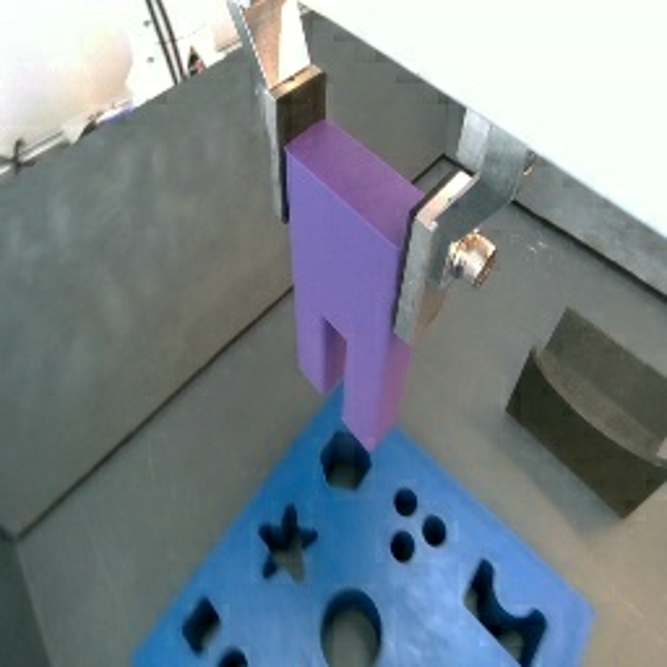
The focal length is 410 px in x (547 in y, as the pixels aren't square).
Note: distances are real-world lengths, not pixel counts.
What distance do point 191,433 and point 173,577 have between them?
10.4 cm

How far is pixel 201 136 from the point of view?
0.439 meters

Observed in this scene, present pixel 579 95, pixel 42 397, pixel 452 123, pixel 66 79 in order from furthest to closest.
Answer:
pixel 66 79, pixel 452 123, pixel 42 397, pixel 579 95

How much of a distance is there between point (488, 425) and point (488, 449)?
2.0 cm

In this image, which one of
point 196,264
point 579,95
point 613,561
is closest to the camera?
point 579,95

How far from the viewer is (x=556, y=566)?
33.9 centimetres

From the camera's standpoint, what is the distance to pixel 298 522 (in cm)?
31.6

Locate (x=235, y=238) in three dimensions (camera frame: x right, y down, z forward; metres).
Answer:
(-0.101, -0.083, 0.460)

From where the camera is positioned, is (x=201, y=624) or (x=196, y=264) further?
(x=196, y=264)

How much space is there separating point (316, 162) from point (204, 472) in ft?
1.022

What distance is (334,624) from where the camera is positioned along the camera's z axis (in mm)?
322

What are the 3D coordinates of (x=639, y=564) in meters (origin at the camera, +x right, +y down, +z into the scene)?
(0.262, 0.142, 0.337)

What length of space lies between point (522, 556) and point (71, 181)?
17.98 inches

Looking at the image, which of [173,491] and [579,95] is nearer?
[579,95]

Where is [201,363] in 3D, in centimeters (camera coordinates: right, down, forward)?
(-13.5, 2.2, 44.6)

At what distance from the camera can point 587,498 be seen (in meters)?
0.365

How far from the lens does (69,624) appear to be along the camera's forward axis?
1.093ft

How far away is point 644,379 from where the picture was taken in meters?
0.387

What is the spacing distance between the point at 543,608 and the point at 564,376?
0.203 metres

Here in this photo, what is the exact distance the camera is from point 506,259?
515 mm

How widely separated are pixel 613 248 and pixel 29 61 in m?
0.888

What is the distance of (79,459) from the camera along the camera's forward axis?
0.388 m

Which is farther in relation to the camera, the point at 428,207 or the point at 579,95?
the point at 428,207
